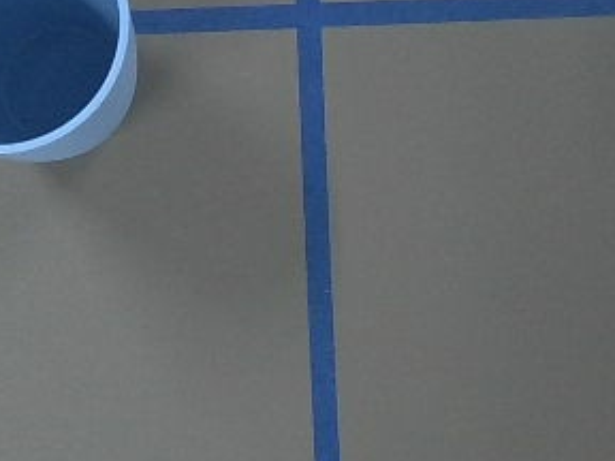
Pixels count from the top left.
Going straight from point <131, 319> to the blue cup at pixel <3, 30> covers 12.4 centimetres.
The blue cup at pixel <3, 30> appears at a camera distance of 37.7 centimetres.
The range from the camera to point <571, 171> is 41.0 centimetres.
